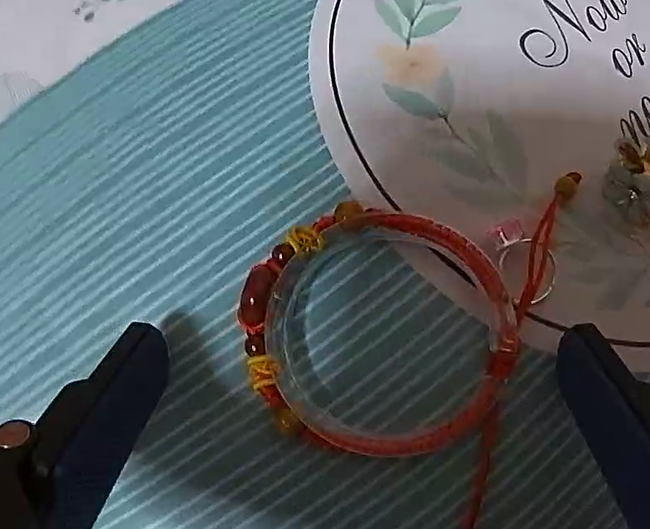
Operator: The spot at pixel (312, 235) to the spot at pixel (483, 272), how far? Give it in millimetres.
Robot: Estimated: 43 mm.
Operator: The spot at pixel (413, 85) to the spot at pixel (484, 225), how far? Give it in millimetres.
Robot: Estimated: 48 mm.
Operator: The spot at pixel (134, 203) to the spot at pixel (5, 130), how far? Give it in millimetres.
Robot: Estimated: 66 mm.
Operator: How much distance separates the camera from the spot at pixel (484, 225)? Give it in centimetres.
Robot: Around 12.7 cm.
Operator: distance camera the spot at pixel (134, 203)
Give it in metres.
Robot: 0.137 m.
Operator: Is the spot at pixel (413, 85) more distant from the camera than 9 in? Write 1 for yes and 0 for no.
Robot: 0
